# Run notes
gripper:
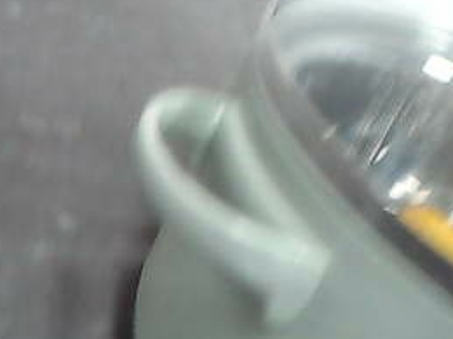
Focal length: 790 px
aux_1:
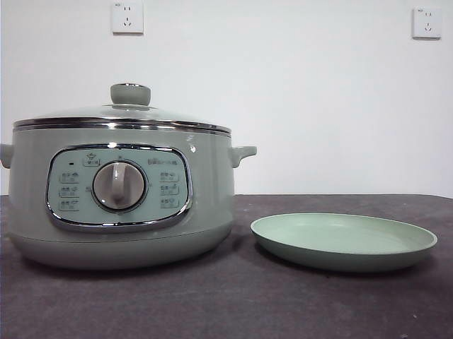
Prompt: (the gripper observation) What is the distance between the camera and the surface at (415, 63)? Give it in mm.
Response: 345mm

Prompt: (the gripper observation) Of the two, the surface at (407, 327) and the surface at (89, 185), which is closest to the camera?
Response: The surface at (407, 327)

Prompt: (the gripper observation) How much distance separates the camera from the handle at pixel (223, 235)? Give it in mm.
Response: 192mm

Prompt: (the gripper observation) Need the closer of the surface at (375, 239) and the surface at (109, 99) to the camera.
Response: The surface at (375, 239)

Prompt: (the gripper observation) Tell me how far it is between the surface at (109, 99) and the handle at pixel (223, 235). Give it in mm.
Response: 299mm

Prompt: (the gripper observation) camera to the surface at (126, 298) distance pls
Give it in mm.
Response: 337mm

